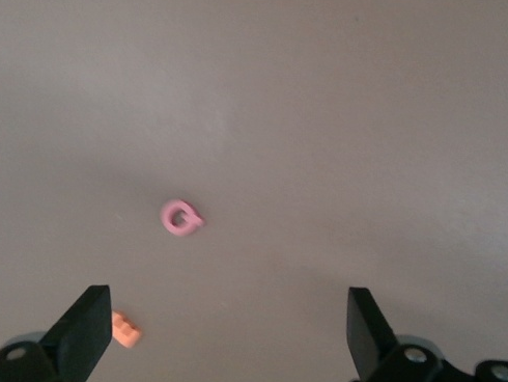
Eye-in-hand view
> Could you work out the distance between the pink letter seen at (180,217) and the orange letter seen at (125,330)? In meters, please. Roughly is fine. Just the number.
0.12
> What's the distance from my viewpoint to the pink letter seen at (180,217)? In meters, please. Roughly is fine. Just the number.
0.40
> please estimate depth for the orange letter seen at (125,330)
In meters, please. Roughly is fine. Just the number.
0.40
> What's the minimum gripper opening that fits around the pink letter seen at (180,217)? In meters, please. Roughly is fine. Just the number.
0.04
